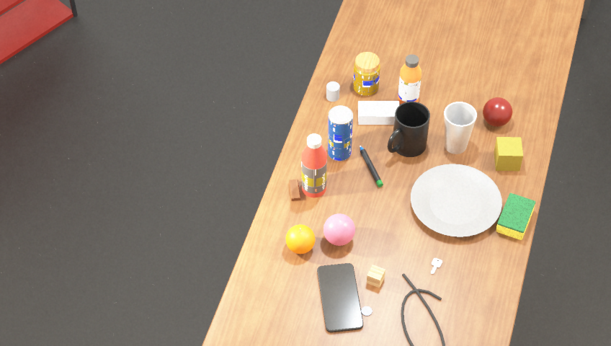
More than 5.1 m between the camera and the bottle located at [409, 80]? (Y/N)
N.
does the camera sit more than 5 m from the mug located at [410, 130]
(Y/N)
N.
Find the distance between pixel [104, 241] and the camera. In metres, please.
3.54 m.
between pixel [275, 151] and the ball located at [497, 112] which is further from camera
Pixel [275, 151].
